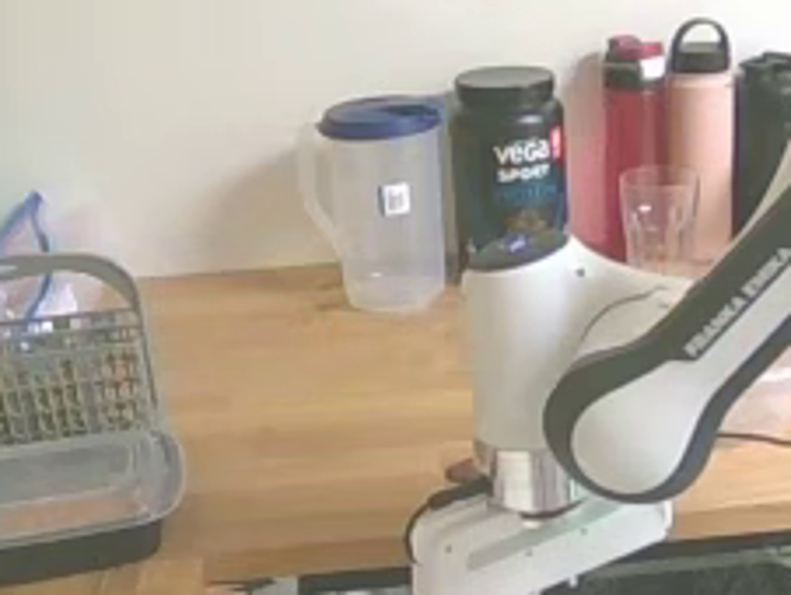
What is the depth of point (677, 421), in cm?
79.1
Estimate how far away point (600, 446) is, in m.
0.801
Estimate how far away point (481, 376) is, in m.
0.911
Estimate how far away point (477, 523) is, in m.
0.935
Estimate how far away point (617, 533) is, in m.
1.003
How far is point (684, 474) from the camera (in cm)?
80.6
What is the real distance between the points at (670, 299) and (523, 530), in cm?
19.9
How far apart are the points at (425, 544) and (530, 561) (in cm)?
8.1
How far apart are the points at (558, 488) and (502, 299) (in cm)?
13.9
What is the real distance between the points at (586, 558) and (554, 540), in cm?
3.4
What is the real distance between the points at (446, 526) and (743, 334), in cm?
26.9
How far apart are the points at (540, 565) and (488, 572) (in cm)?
4.3
